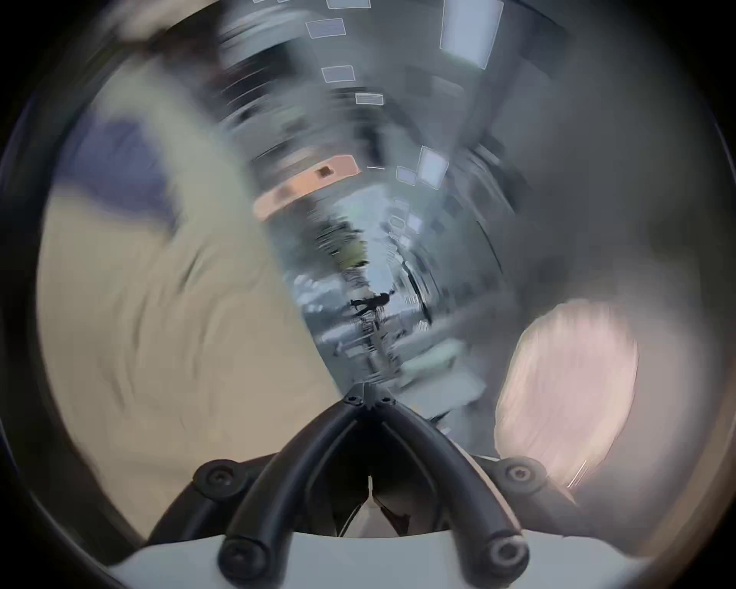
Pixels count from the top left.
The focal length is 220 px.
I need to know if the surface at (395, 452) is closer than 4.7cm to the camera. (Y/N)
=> N.
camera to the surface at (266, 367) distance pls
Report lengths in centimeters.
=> Close to 70.4cm.
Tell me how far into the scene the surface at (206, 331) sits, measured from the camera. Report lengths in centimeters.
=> It's 43.1cm away.
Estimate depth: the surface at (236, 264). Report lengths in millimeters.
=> 664mm, roughly.
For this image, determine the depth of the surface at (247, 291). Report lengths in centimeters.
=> About 70.9cm.
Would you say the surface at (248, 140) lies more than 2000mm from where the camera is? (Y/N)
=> N.
